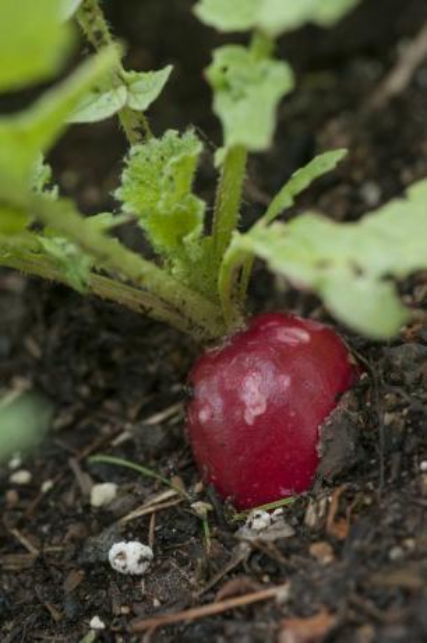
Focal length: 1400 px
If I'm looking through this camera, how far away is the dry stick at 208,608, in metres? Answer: The dry stick at 208,608 sits about 0.207 m away.
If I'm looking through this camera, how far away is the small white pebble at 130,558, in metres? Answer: The small white pebble at 130,558 sits about 0.224 m away.
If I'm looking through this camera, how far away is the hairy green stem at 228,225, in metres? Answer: The hairy green stem at 228,225 sits about 0.224 m away.
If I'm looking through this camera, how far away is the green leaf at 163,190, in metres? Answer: The green leaf at 163,190 sits about 0.216 m away.
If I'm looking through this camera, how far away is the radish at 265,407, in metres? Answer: The radish at 265,407 sits about 0.221 m away.
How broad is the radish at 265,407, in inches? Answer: Maybe 1.2 in.
